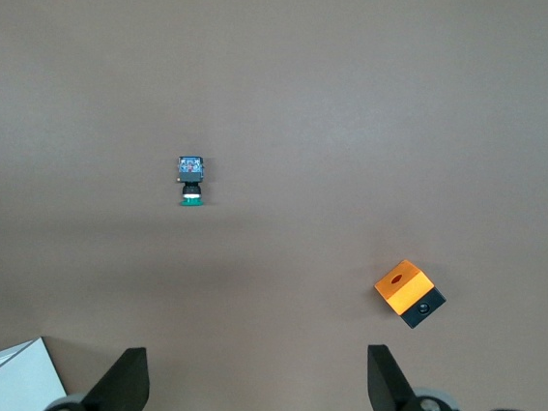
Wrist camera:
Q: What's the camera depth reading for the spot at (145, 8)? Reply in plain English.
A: 0.592m from the camera.
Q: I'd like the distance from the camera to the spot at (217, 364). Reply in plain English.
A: About 0.662m.
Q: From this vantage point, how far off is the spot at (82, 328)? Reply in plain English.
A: Looks like 0.652m.
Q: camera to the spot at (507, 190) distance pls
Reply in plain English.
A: Close to 0.625m.
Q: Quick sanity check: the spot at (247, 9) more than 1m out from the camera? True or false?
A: False
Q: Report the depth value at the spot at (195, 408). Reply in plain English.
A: 0.672m or so.
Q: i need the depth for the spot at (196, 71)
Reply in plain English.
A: Roughly 0.603m.
